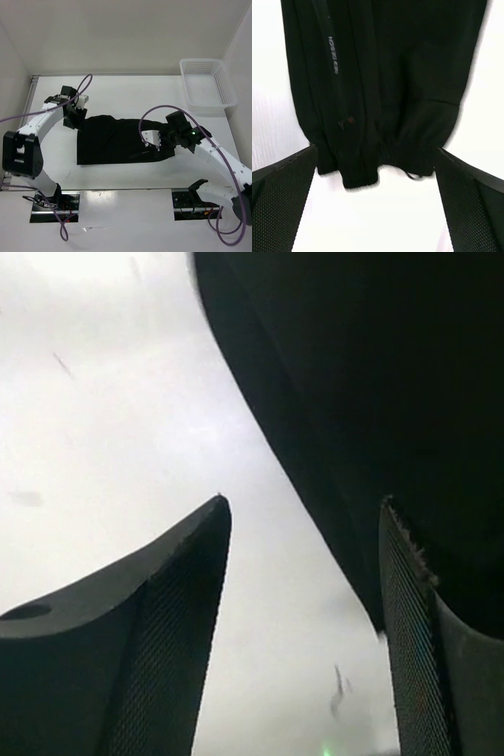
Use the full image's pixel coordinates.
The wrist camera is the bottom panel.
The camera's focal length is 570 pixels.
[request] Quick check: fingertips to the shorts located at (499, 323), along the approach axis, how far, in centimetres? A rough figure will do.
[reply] 8 cm
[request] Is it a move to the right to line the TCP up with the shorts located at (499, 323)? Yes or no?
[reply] yes
